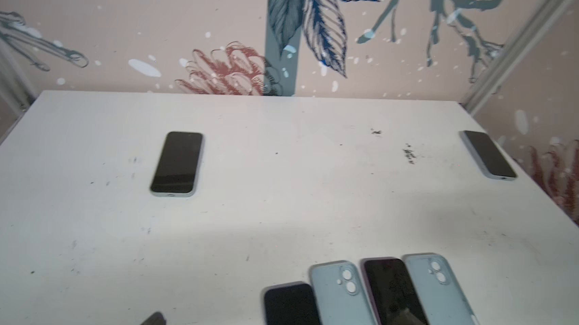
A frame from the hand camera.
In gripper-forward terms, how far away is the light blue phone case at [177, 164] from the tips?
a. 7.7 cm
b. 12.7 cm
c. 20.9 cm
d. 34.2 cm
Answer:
d
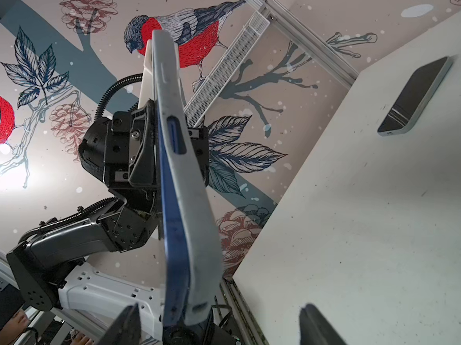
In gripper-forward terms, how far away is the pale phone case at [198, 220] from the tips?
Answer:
0.6 cm.
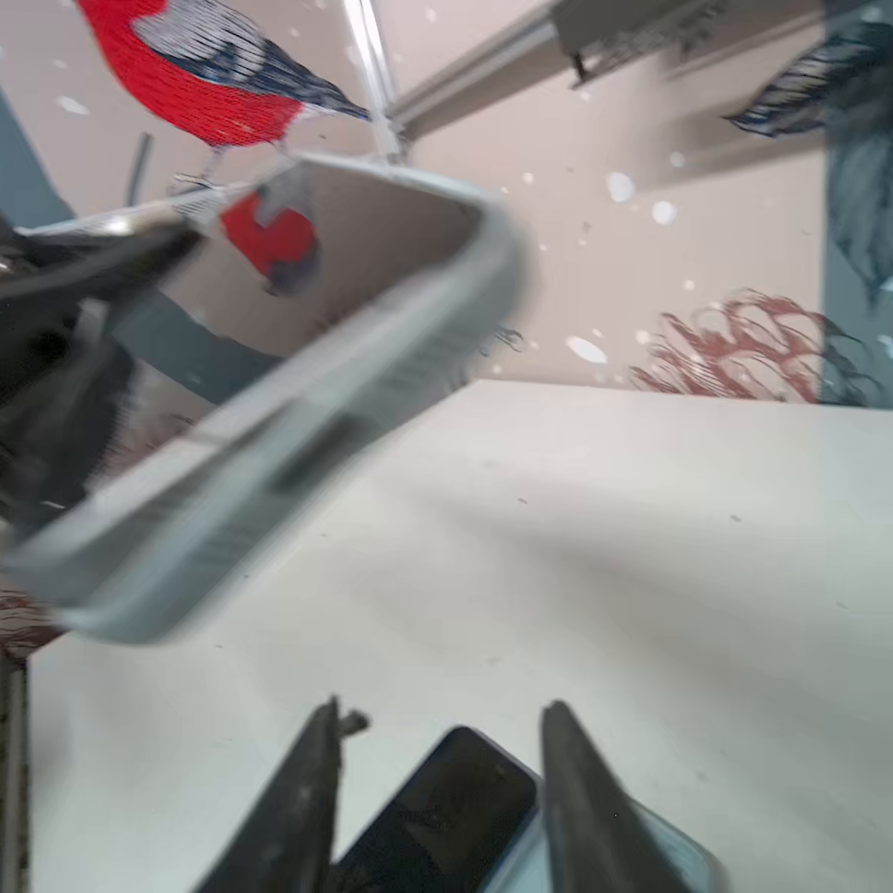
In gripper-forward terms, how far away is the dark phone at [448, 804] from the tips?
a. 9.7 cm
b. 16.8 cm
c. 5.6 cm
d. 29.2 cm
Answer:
a
